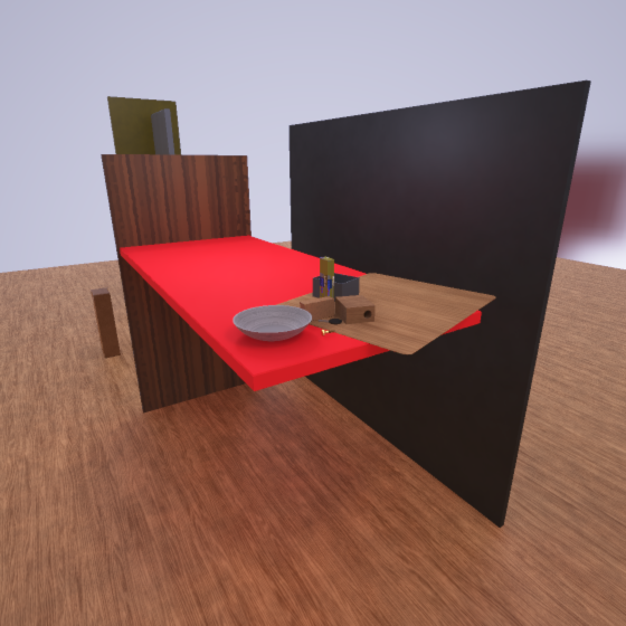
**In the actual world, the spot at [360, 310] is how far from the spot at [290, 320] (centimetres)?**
14

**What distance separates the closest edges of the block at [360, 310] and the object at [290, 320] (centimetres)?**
8

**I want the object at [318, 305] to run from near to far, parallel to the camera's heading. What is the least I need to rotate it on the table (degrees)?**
59

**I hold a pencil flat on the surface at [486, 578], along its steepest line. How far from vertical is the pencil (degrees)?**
90

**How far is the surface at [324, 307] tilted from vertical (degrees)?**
0

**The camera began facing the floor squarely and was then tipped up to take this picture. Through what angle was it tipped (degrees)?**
70

